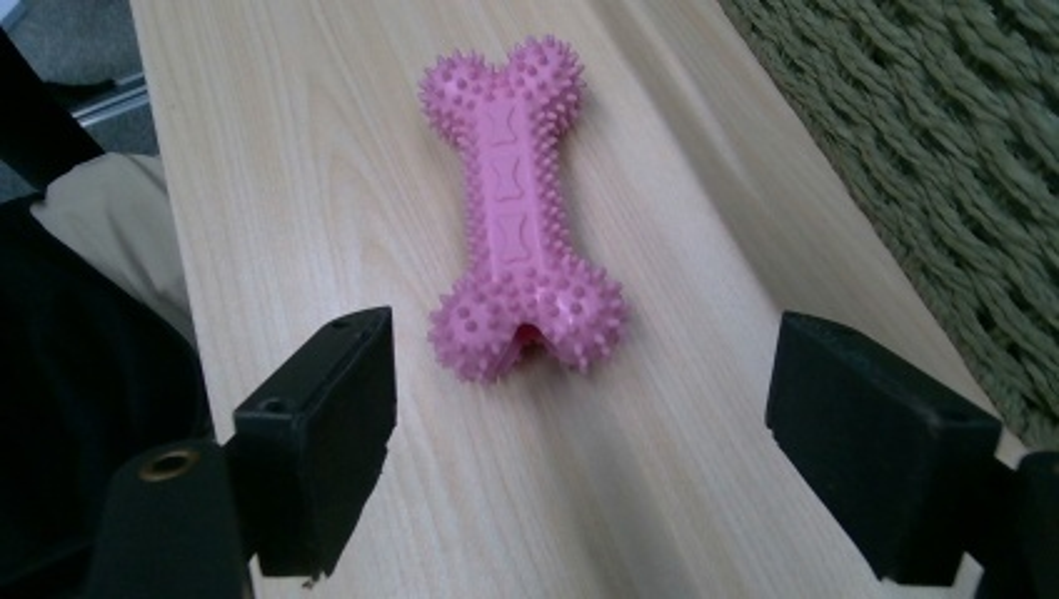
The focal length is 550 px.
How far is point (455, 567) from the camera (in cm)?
15.8
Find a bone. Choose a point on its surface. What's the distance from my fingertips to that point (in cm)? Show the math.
Where the fingertips would meet: at (571, 330), depth: about 11.2 cm
Bone: at (520, 235), depth: about 16.1 cm
Ahead = object depth - fingertip depth = 16.1 - 11.2 = 4.9 cm
Right of the fingertips: about -1.1 cm
Down from the fingertips: about -2.5 cm
Total distance = sqrt(ahead^2 + right^2 + down^2) = sqrt(4.9^2 + (-1.1)^2 + (-2.5)^2) = 5.6 cm
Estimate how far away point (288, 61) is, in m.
0.234
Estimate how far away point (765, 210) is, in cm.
18.4
